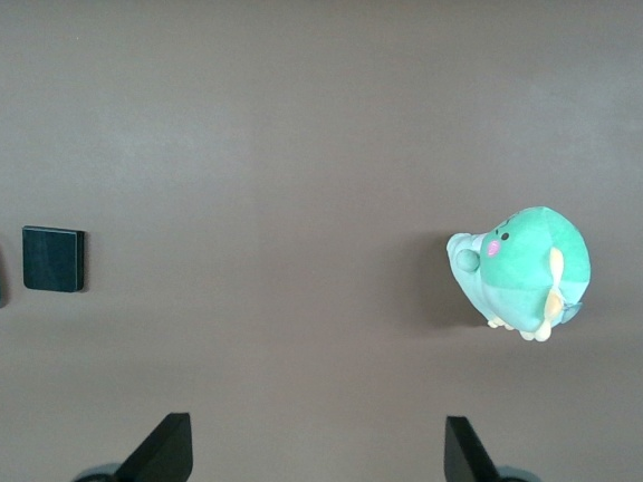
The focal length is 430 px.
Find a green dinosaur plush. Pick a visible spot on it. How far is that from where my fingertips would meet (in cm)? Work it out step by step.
Where the fingertips would meet: at (322, 426), depth ≈ 16.4 cm
Green dinosaur plush: at (522, 272), depth ≈ 40.6 cm
Ahead = object depth − fingertip depth = 40.6 − 16.4 = 24.2 cm
Right of the fingertips ≈ 17.3 cm
Down from the fingertips ≈ -5.7 cm
Straight-line distance = √(ahead² + right² + down²) = √(24.2² + 17.3² + (-5.7)²) = 30.3 cm
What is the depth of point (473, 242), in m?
0.498
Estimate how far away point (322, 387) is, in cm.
61.0
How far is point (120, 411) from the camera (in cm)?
61.7
